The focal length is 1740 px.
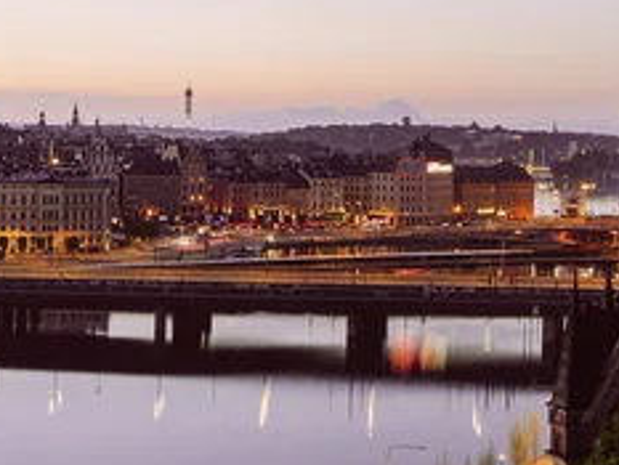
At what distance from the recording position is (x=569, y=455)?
39751 mm

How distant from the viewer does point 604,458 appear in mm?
26568

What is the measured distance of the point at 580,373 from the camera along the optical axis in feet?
133

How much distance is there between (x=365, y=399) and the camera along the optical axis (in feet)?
264

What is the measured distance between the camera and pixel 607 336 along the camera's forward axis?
4083cm

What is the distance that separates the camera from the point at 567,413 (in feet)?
131
